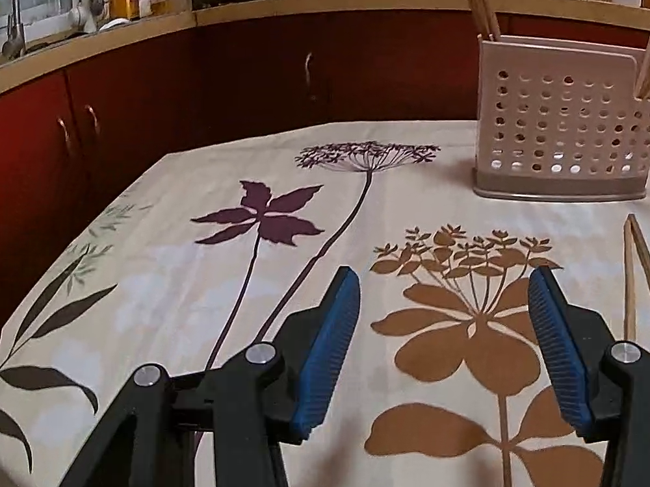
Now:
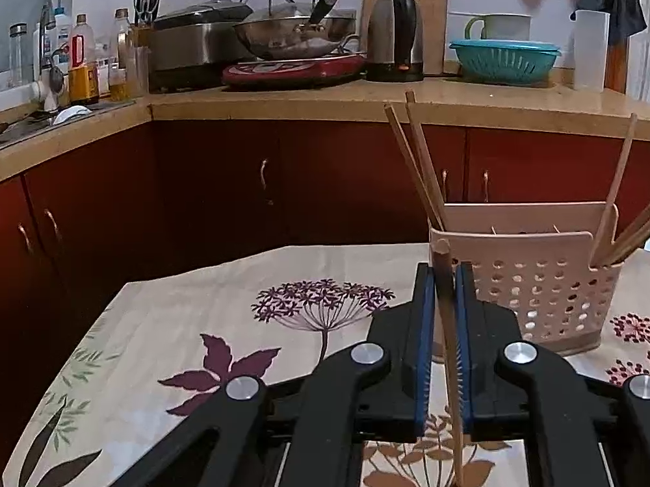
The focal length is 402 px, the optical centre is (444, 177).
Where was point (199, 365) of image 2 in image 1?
[236, 204]
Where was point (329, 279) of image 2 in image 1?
[374, 141]
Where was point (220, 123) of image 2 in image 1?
[265, 22]
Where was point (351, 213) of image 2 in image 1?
[395, 102]
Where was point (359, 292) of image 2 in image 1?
[404, 147]
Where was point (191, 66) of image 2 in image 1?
out of view
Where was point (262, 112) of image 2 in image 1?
[308, 6]
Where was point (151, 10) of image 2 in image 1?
out of view
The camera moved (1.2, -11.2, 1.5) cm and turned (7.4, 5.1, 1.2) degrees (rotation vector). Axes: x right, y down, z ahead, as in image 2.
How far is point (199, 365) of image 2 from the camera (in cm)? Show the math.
Same point in image 1: (236, 204)
Lens distortion: too large to triangulate
Depth ≈ 31.3 cm
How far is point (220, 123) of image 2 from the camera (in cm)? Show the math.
Same point in image 1: (265, 22)
Lens distortion: too large to triangulate
Depth ≈ 72.7 cm
